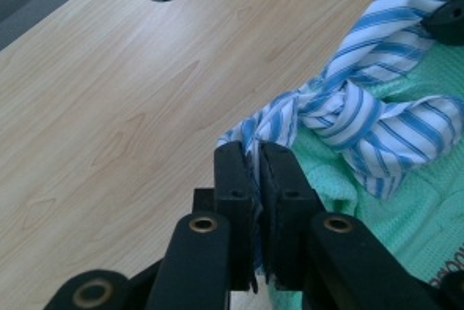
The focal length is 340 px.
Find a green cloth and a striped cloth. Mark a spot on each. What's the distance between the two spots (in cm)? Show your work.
Green cloth: at (452, 224), depth ≈ 21.0 cm
Striped cloth: at (387, 136), depth ≈ 11.4 cm
Offset across the image ≈ 10.2 cm
Depth offset = 21.0 - 11.4 = 9.6 cm
Total distance = √(offset across the image² + depth offset²) = √(10.2² + 9.6²) = 14.0 cm
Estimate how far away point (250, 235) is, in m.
0.08
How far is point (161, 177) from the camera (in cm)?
26.3
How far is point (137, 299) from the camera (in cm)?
6.2
